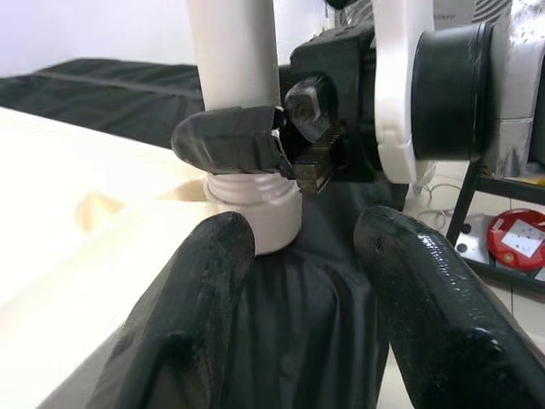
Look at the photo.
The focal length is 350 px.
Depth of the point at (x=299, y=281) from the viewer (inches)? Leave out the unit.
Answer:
7.2
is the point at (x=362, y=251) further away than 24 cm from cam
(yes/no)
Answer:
no
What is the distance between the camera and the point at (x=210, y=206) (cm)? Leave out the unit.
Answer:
19.3
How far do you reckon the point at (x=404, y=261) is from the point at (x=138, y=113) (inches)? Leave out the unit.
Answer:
16.6
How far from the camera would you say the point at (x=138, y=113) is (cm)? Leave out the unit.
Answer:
42.3
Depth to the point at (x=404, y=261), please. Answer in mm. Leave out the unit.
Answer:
70
